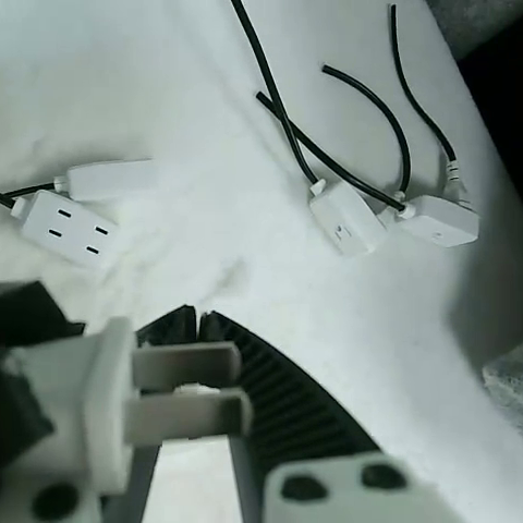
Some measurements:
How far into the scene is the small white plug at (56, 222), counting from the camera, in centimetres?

about 28.3 cm

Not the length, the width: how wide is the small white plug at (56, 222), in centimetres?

about 3.1 cm

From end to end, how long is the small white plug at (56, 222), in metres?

about 0.056 m

